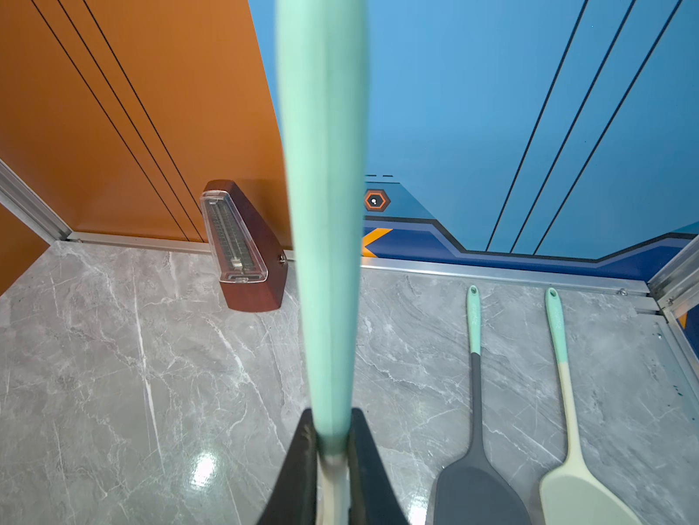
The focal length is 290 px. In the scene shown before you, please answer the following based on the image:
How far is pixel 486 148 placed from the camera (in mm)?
381

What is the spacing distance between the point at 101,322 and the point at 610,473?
743 millimetres

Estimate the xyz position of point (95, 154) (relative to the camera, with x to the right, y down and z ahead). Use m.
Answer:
(-0.445, -0.176, 0.485)

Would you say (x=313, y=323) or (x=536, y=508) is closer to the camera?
(x=313, y=323)

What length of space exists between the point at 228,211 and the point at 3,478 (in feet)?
1.42

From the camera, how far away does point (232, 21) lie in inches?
12.28

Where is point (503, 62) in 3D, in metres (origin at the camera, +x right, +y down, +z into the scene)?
(0.158, -0.194, 0.311)

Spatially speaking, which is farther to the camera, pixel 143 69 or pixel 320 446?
pixel 143 69

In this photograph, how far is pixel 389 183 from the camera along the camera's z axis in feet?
1.45

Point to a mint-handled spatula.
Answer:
(321, 182)

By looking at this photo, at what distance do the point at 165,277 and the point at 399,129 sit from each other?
1.592 feet

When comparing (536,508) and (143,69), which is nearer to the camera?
(536,508)

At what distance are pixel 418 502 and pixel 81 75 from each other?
0.66m

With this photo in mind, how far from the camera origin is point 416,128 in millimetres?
374

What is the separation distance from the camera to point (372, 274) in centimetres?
52.0

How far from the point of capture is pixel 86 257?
591 mm

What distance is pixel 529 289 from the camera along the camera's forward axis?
482 millimetres

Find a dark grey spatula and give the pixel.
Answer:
(474, 491)

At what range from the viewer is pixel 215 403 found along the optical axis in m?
0.40
